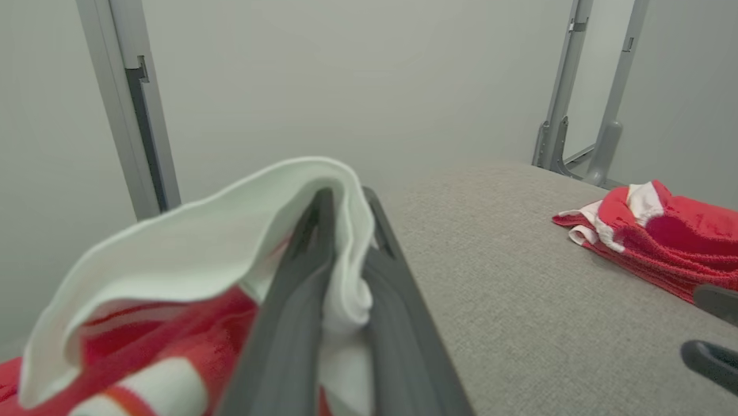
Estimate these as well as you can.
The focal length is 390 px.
How far is point 239,157 from me, looking through this camera (inches)? Number only. Answer: 24.0
Which of these two is further from the camera: point 112,50, point 91,232? Answer: point 91,232
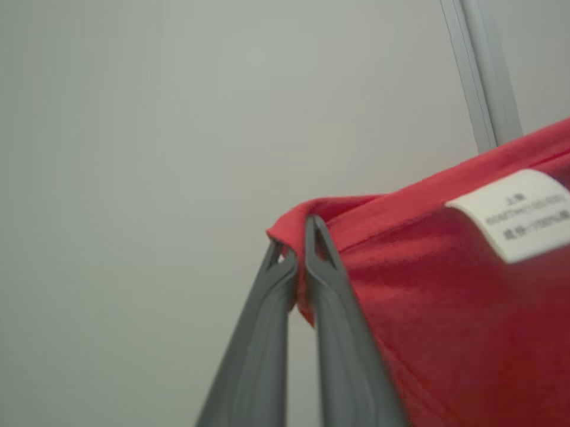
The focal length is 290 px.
How far is point 199,304 from me, looking through this camera (inches)? Number only. Answer: 19.4
